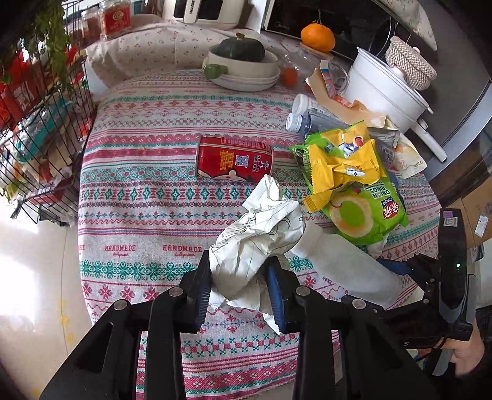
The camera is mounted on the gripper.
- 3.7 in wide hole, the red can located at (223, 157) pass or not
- Yes.
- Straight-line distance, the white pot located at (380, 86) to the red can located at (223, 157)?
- Approximately 15.1 in.
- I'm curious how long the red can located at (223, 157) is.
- Approximately 3.3 in.
